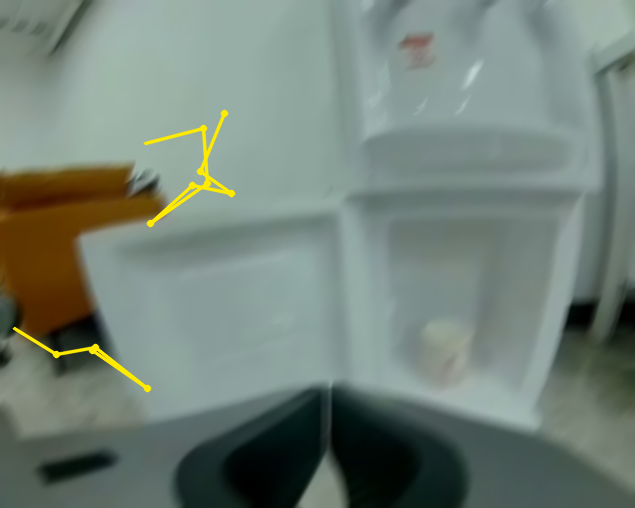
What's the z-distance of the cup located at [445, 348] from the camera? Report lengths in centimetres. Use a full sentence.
As far as I can tell, the cup located at [445, 348] is 32.3 cm from the camera.

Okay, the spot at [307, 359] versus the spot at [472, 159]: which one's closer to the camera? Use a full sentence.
Of the spot at [307, 359] and the spot at [472, 159], the lower depth value goes to the spot at [472, 159].

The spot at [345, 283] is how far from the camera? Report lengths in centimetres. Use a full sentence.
In camera coordinates, the spot at [345, 283] has a depth of 28.5 cm.

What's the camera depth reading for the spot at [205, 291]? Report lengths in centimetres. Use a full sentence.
Seen from the camera, the spot at [205, 291] lies at a depth of 25.6 cm.

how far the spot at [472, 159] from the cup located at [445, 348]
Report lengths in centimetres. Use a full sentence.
The segment joining the spot at [472, 159] and the cup located at [445, 348] has a length of 27.2 cm.

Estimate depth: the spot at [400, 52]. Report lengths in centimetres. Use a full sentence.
The spot at [400, 52] has a depth from the camera of 22.8 cm.

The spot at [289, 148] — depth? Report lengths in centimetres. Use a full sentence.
From the viewpoint of this photo, the spot at [289, 148] is 69.5 cm away.

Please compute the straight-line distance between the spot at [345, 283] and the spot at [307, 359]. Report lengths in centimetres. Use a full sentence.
Measured point to point, the spot at [345, 283] and the spot at [307, 359] are 12.8 cm apart.

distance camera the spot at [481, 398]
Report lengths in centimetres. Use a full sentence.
The camera is separated from the spot at [481, 398] by 30.3 cm.

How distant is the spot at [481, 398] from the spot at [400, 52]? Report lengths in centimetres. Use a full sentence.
The spot at [481, 398] lies at a distance from the spot at [400, 52] of about 51.1 cm.

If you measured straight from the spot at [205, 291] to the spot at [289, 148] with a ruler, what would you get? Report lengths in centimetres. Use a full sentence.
A string stretched from the spot at [205, 291] to the spot at [289, 148] would measure 57.2 cm.

